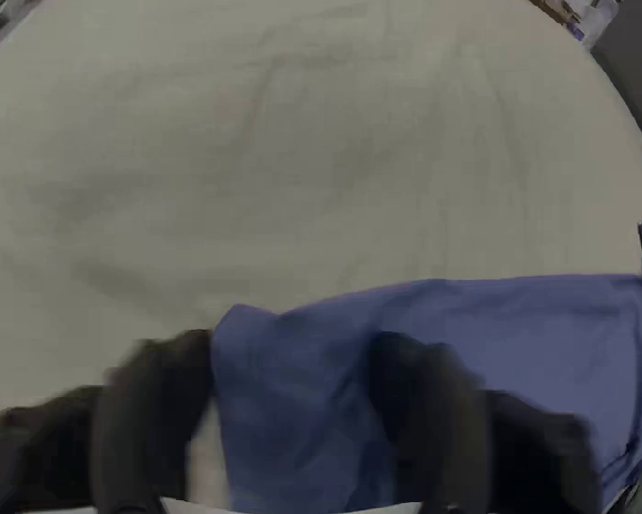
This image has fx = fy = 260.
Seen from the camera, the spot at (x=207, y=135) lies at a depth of 4.8 inches.
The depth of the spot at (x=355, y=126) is 5.3 inches.
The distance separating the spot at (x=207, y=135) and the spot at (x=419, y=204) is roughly 4.7 inches.
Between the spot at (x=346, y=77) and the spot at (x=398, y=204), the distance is 3.6 inches.
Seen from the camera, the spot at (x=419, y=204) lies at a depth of 5.1 inches.
